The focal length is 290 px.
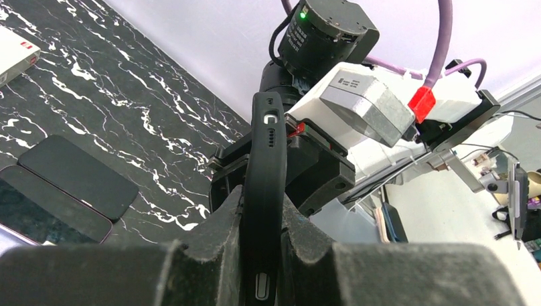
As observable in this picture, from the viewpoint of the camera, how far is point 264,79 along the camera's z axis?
0.916 feet

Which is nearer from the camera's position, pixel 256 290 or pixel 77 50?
pixel 256 290

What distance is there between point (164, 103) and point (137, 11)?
0.274 meters

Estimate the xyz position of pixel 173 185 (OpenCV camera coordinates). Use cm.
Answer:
(-17.1, 5.7, 50.8)

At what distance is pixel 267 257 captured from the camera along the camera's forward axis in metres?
0.089

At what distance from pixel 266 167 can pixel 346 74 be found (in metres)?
0.110

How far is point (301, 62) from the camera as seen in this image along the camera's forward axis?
0.238 meters

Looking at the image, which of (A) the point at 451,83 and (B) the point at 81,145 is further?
(B) the point at 81,145

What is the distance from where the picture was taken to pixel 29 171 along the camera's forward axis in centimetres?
36.2

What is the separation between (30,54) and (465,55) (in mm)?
839

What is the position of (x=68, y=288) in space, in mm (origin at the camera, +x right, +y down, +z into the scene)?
(-22, 15, 30)

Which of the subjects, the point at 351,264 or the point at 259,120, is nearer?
the point at 351,264

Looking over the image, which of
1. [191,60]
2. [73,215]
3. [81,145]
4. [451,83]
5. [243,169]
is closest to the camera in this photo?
[243,169]

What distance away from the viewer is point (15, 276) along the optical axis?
3.1 centimetres

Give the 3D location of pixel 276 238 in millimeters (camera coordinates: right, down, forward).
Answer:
(2, 26, 89)

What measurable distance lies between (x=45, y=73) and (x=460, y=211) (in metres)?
2.804

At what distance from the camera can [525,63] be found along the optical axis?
2.143ft

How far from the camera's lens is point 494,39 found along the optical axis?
0.631 metres

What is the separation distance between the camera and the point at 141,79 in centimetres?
60.3

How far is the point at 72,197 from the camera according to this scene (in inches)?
15.03

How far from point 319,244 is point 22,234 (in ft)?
1.280

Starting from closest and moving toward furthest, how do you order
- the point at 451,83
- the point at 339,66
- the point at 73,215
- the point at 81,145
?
the point at 339,66 < the point at 73,215 < the point at 451,83 < the point at 81,145

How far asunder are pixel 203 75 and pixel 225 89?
6.7 centimetres
